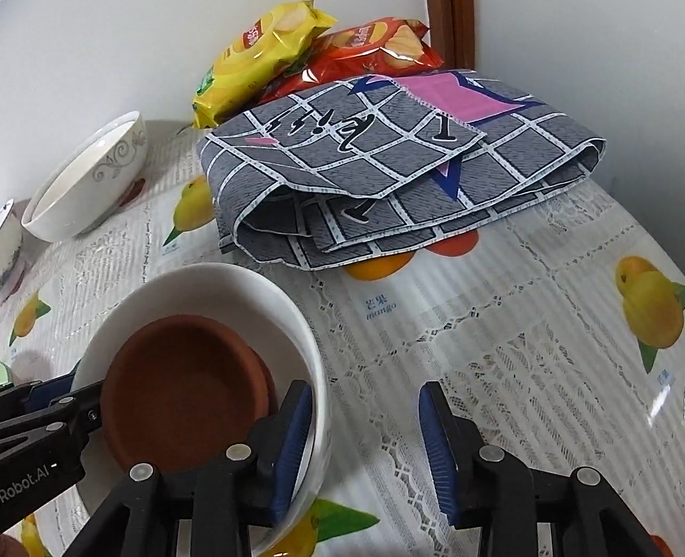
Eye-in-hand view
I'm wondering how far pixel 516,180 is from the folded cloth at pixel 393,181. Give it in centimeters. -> It's about 7.5 cm.
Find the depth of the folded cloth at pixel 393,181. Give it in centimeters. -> The folded cloth at pixel 393,181 sits about 18.4 cm away.
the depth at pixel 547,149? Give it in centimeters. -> About 17.0 cm.
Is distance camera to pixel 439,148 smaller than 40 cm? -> Yes
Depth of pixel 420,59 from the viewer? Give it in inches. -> 10.3 in or so.
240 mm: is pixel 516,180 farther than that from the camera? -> No
